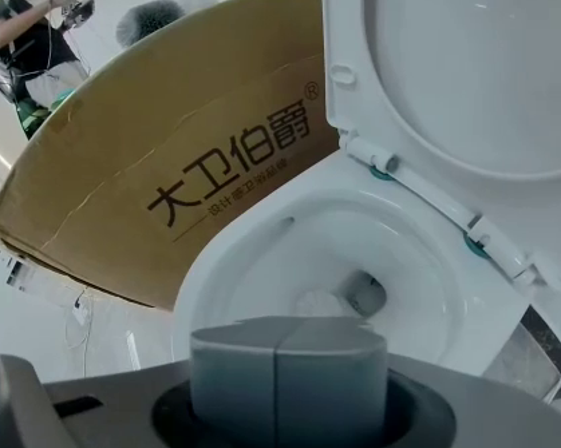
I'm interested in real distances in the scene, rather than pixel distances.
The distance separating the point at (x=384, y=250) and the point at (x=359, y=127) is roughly 0.200 meters.
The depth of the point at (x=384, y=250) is 0.310 meters.
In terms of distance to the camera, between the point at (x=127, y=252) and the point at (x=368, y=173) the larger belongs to the point at (x=127, y=252).
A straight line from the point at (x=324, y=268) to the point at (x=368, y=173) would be 0.193 meters long.
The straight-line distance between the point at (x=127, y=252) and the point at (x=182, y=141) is 0.230 meters.
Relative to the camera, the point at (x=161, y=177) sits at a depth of 0.312 meters.
